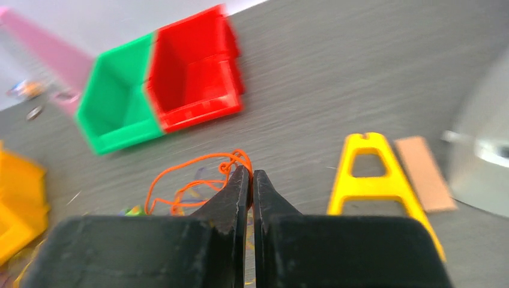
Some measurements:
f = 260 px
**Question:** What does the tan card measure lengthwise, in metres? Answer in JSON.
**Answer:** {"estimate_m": 0.076}

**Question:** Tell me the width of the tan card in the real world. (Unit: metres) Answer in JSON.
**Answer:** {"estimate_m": 0.028}

